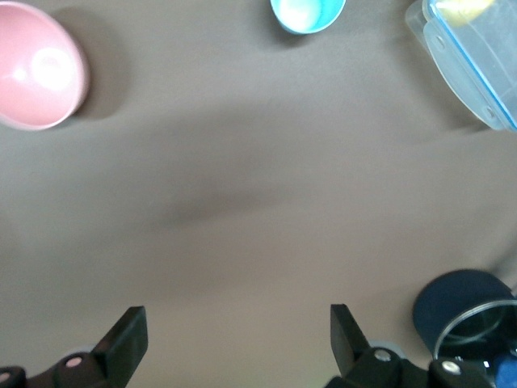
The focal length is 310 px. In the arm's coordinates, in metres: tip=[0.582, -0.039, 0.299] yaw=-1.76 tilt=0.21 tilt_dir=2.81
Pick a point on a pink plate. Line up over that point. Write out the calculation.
Pink plate: at (44, 69)
Going straight down, the gripper lands at: (257, 168)
Gap right in the image ≈ -0.274 m
Gap up in the image ≈ 0.137 m
Image right, in the arm's axes = (cos(yaw), sin(yaw)) = (cos(-1.76), sin(-1.76)) = (-0.188, -0.982)
Image up, in the arm's axes = (-sin(yaw), cos(yaw)) = (0.982, -0.188)
Move = gap right * image right + gap up * image up = -0.274 * (-0.188, -0.982) + 0.137 * (0.982, -0.188) = (0.186, 0.243) m
New position = tip + move = (0.582, -0.039) + (0.186, 0.243) = (0.768, 0.204) m
Length of the move = sqrt(0.186^2 + 0.243^2) = 0.306 m
Lined up already (within 0.02 m)? 0.306 >= 0.02, so no
